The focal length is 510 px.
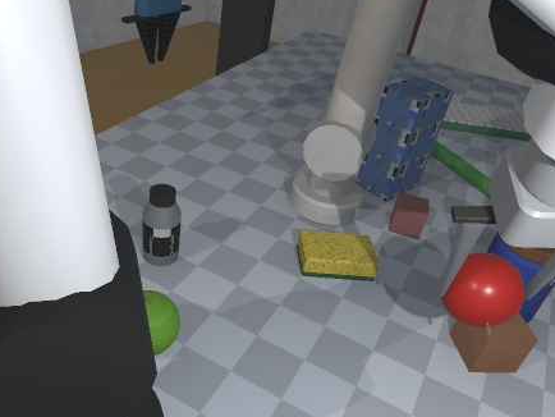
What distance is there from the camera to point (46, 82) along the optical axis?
0.204 m

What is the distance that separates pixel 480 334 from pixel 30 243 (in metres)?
0.455

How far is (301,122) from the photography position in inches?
39.58

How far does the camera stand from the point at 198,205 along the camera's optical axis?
2.361 feet

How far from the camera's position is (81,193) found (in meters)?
0.242

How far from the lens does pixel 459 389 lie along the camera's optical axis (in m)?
0.528

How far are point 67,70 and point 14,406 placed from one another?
18.4cm

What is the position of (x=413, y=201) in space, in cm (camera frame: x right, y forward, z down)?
(18.9, 73.8, -0.9)

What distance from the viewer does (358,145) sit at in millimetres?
658

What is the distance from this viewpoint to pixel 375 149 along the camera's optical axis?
0.791 meters

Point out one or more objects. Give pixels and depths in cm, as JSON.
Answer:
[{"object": "cube", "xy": [495, 347], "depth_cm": 53.0}, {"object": "block", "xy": [409, 215], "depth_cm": 72.1}, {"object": "bottle", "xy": [161, 227], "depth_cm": 56.9}, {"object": "box", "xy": [403, 136], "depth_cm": 75.1}]

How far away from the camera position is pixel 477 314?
16.93 inches

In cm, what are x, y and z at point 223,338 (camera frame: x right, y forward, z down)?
(-5.7, 52.8, 13.6)
